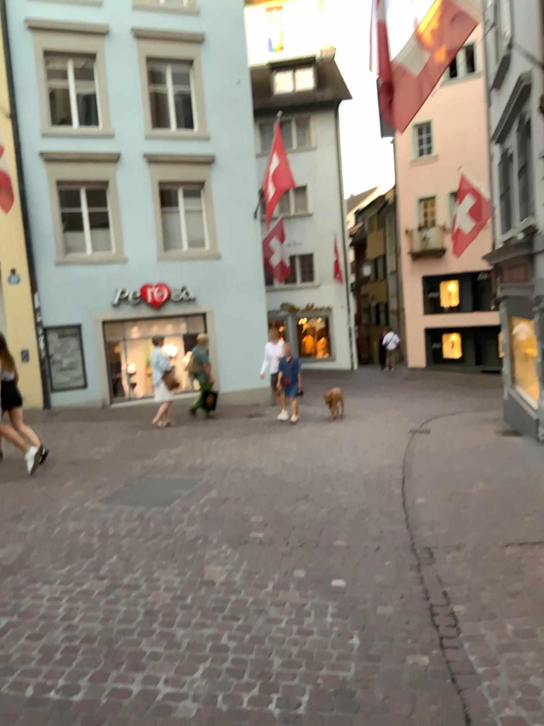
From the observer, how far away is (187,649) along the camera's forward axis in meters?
2.67

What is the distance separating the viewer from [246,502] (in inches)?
195

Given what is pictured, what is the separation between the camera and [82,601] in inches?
123

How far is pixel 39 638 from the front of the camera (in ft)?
9.05

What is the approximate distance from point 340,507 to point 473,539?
1107 millimetres

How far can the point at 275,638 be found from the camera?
109 inches

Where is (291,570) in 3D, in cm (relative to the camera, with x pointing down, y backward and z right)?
(125, -355, 12)

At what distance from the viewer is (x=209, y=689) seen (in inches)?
94.0

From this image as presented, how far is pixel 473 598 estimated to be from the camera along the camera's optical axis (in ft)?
10.3

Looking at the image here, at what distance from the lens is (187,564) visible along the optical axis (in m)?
3.63

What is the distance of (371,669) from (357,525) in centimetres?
187

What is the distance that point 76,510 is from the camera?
4738 millimetres

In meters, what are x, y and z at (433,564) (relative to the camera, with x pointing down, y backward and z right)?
(1.25, -3.63, 0.97)

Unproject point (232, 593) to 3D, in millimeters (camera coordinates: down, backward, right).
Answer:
(1266, -3244, -205)
